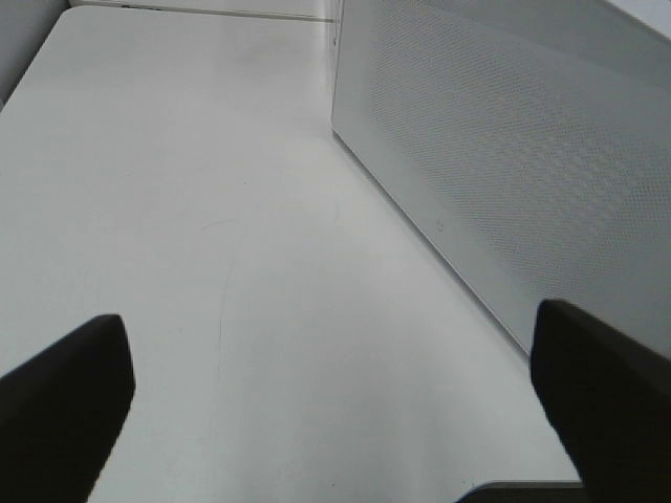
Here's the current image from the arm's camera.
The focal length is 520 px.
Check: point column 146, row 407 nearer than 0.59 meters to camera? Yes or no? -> yes
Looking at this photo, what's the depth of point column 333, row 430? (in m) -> About 0.346 meters from the camera.
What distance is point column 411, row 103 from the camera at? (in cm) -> I'd estimate 40.9 centimeters.
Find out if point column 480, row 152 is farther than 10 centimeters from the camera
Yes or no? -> yes
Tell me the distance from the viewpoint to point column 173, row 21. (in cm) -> I'd estimate 66.7 centimeters.
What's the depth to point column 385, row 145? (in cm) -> Close to 46.4 centimeters.
